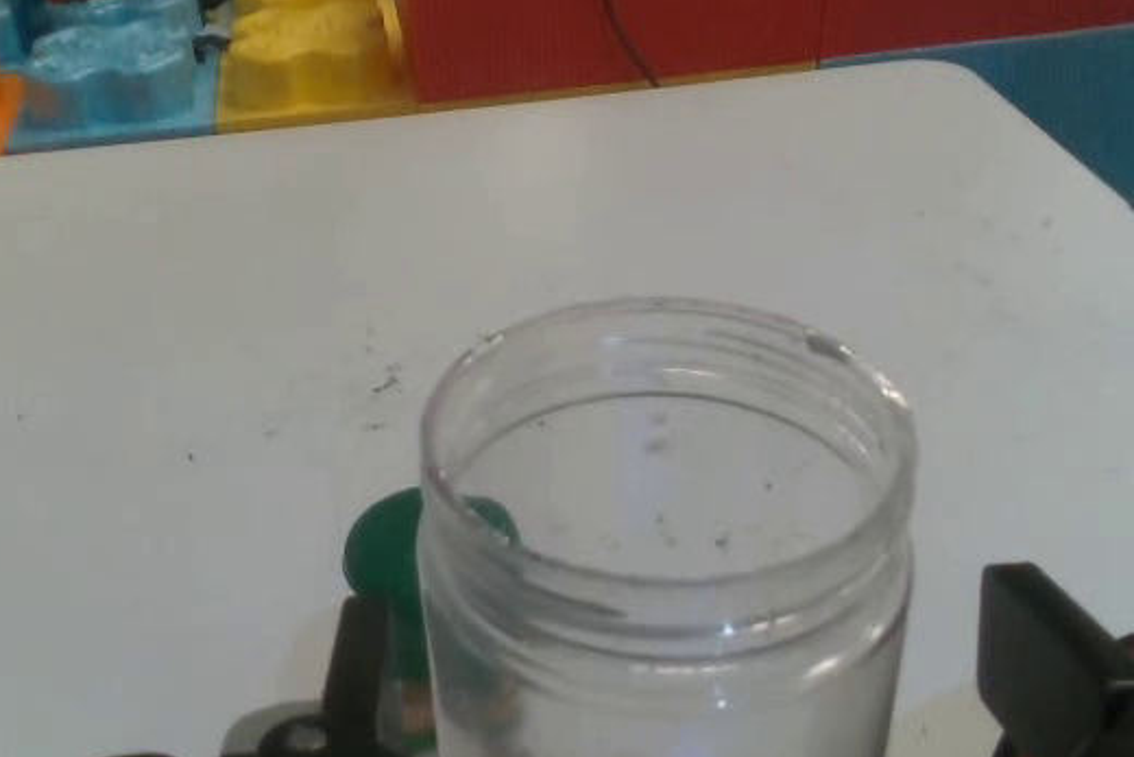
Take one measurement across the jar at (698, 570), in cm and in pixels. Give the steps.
Real span ≈ 5.9 cm
Edges: (419, 565), (909, 575)
Span in the image = √((909 - 419)² + (575 - 565)²) = 490 px
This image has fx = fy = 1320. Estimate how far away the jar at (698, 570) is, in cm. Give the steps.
Distance from the camera = focal length × real span / span in the image = 1320 × 5.9 / 490 = 15.9 cm
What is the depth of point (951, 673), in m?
0.36
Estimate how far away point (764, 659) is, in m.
0.15
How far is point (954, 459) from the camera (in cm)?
43.0
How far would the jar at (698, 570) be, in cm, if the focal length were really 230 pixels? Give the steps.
Distance from the camera = focal length × real span / span in the image = 230 × 5.9 / 490 = 2.8 cm
